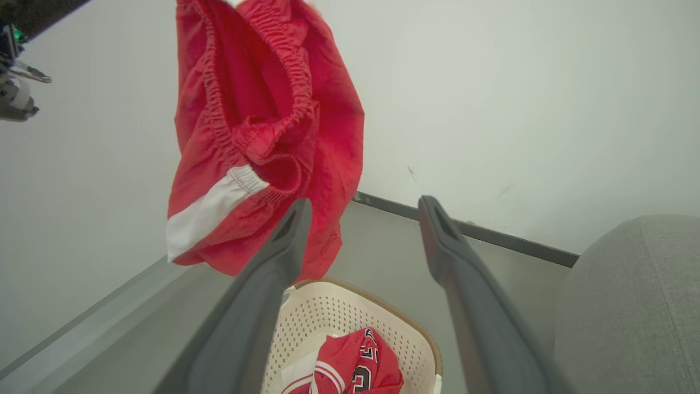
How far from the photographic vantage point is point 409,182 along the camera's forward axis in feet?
2.869

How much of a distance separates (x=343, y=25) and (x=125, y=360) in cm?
97.5

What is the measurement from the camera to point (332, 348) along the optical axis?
0.510 m

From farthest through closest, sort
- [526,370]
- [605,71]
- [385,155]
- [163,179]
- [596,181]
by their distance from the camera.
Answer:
[385,155], [163,179], [596,181], [605,71], [526,370]

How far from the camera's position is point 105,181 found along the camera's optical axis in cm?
59.6

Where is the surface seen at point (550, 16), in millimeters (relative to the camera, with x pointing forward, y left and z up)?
(501, -379, 341)

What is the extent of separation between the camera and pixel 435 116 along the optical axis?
72.3 cm

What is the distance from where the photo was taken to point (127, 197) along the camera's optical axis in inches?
25.32

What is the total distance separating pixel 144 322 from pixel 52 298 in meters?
0.197

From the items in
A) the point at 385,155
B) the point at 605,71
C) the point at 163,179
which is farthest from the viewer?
the point at 385,155

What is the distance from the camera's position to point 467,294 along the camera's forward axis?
0.069 metres

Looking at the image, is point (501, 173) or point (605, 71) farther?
point (501, 173)

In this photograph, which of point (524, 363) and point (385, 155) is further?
point (385, 155)

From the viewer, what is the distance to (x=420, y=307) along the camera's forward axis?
666mm

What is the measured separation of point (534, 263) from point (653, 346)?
55.1 cm

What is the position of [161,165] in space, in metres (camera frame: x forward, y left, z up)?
(0.690, 0.481, 0.079)

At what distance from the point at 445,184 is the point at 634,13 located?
0.508 metres

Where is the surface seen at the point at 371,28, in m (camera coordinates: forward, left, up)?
(0.698, -0.054, 0.433)

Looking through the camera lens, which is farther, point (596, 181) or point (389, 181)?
point (389, 181)

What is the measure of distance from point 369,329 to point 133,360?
0.540m

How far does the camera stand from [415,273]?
2.472ft

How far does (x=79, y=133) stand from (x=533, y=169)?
1.006 metres

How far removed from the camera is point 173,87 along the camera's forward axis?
0.665 m
